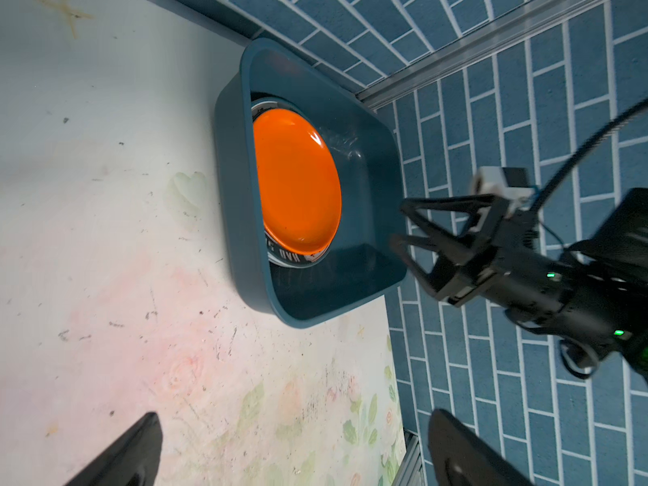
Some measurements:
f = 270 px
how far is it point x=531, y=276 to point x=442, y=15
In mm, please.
354mm
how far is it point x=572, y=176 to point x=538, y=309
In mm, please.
327mm
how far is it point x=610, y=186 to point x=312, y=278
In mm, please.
444mm
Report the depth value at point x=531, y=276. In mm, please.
237mm
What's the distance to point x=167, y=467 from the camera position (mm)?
199mm
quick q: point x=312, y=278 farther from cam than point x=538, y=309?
Yep
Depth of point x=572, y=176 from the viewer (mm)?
460mm
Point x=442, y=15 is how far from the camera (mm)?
406mm
